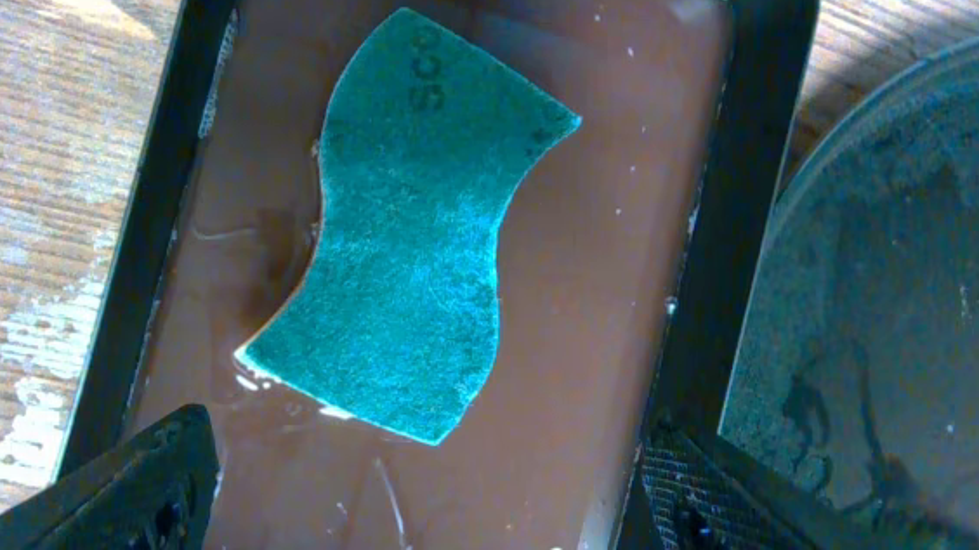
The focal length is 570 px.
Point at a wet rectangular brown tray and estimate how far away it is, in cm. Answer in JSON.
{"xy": [679, 87], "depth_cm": 20.8}
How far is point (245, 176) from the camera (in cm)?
17.7
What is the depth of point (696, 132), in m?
0.209
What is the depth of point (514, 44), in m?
0.196
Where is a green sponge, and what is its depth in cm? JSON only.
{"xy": [445, 125], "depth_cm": 16.7}
